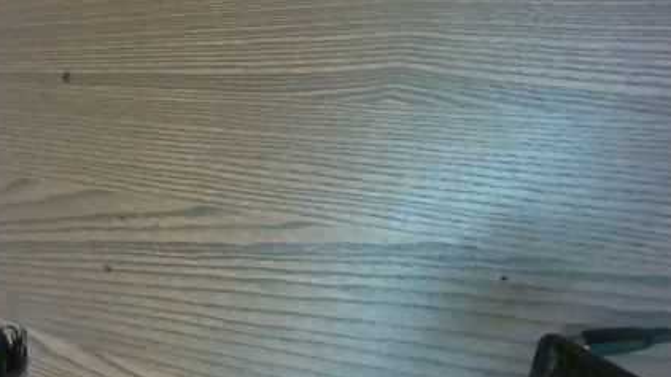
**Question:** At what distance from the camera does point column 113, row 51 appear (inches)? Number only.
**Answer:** 15.5

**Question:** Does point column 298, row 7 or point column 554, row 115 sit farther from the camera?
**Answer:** point column 298, row 7

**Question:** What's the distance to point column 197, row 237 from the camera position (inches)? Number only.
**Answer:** 14.0

